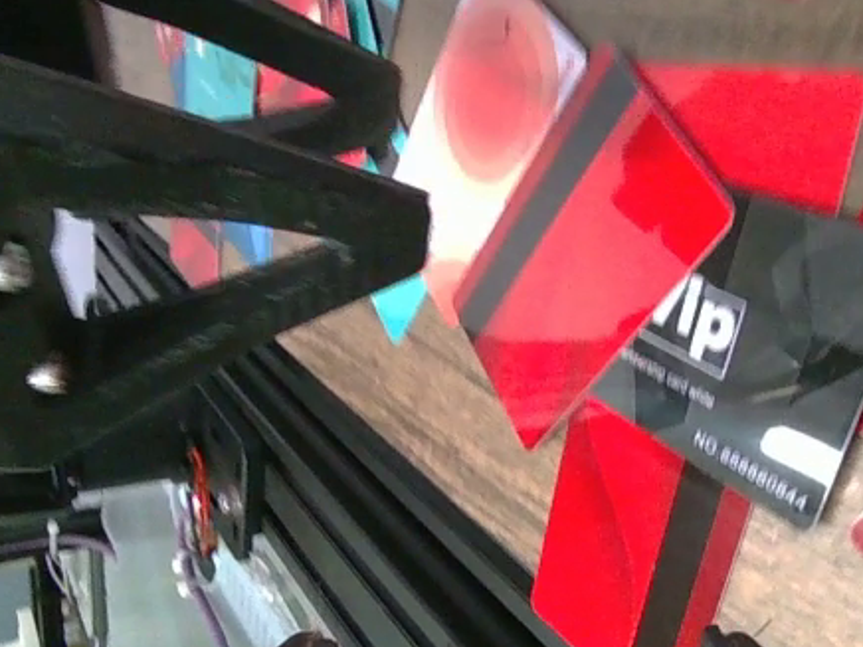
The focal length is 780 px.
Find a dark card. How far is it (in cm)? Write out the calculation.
Location: (751, 369)
Opposite edges: (699, 466), (835, 220)
Span in the image = sqrt((835 - 699)**2 + (466 - 220)**2) = 281 px
Actual span ~ 5.4 cm
Distance from the camera = focal length * actual span / span in the image = 780 * 5.4 / 281 = 15.0 cm
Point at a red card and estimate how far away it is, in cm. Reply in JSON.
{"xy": [618, 210], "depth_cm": 16.9}
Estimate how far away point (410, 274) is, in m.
0.139
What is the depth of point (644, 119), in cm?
16.1
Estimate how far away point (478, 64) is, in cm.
20.3
